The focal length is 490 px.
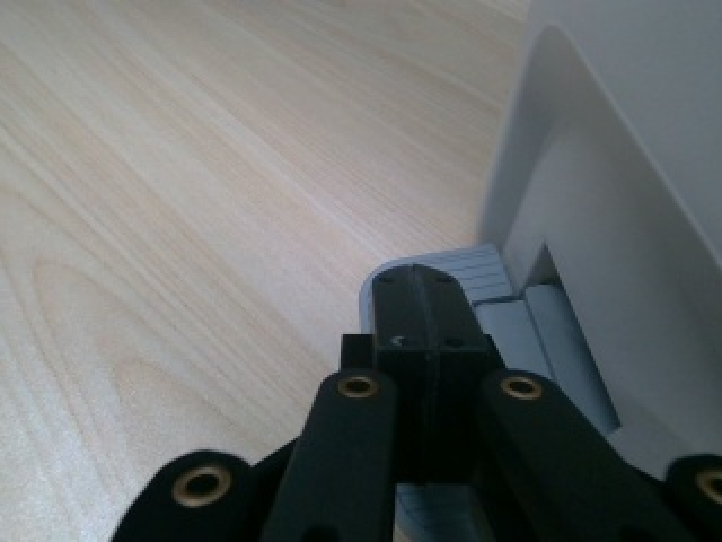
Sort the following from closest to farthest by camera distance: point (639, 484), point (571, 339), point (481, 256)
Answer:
1. point (639, 484)
2. point (571, 339)
3. point (481, 256)

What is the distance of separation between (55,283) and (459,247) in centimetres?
11.4

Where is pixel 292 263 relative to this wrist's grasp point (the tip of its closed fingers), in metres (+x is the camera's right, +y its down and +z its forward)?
(-0.028, -0.009, 0.028)

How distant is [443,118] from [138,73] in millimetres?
120

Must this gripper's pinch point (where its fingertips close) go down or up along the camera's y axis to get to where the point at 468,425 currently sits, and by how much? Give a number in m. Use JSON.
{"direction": "down", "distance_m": 0.017}

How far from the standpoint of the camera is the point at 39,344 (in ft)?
0.398

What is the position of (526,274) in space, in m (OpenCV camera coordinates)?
(0.036, 0.001, 0.108)

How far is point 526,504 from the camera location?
53mm

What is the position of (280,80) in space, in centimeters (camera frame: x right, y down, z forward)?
(-3.2, -7.6, 19.4)

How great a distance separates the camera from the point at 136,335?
0.124m

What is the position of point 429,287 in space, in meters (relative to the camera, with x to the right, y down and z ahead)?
(0.013, 0.003, 0.092)

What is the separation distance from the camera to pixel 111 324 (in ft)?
0.413

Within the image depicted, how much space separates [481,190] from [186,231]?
9.4 cm

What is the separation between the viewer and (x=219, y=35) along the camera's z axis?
0.211 m

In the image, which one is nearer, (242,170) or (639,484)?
(639,484)

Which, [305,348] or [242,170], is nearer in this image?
[305,348]

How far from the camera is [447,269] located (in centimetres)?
12.1

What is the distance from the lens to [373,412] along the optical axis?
0.208 ft

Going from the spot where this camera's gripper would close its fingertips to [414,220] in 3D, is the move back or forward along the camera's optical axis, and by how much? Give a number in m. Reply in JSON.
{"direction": "forward", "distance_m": 0.041}

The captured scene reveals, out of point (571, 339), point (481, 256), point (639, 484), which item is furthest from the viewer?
point (481, 256)

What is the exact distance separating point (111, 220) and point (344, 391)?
111mm

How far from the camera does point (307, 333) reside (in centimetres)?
12.8

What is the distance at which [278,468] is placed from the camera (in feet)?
0.207

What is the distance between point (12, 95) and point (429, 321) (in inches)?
7.28

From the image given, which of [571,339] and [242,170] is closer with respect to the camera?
[571,339]

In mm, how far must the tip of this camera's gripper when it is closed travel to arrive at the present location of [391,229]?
42
